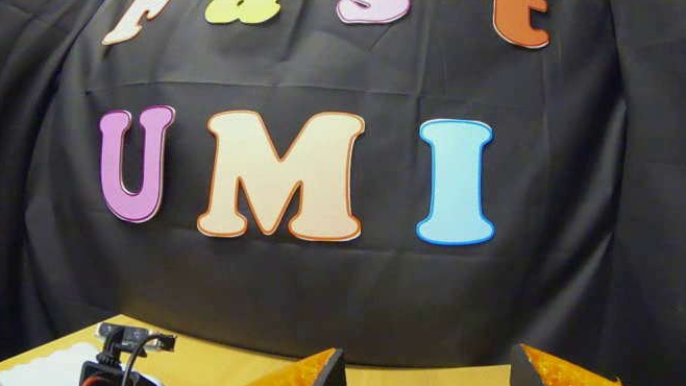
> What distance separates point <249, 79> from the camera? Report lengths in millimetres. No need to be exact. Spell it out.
seven hundred forty-nine millimetres
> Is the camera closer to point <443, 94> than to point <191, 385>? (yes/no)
no
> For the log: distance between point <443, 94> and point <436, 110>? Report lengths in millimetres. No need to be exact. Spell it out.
fifty millimetres
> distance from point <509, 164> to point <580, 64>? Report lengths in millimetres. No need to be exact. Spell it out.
four hundred thirty-one millimetres
